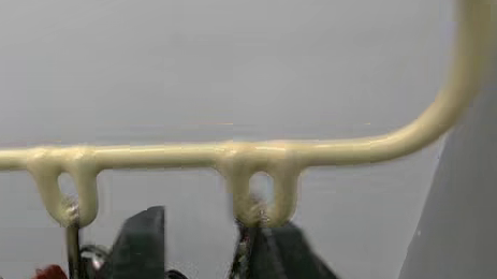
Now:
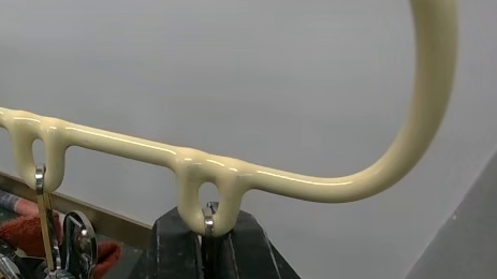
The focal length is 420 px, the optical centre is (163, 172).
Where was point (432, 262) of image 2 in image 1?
out of view
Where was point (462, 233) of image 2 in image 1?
[430, 247]
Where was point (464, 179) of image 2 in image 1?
[418, 195]
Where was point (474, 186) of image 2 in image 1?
[429, 199]
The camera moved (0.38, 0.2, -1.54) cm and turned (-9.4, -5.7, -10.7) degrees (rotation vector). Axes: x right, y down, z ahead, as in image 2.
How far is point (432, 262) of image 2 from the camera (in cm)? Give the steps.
In image 1: out of view, so can't triangulate
Estimated depth ≈ 83.5 cm
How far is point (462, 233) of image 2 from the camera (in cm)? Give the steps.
In image 1: (430, 247)
Lens distortion: small
Corrected for the turn = (430, 247) rotated by (9.4, 5.7, 10.7) degrees = (471, 234)
Disparity in x = 471 − 462 = 9 px, too small to triangulate
Estimated depth ≈ 76.7 cm
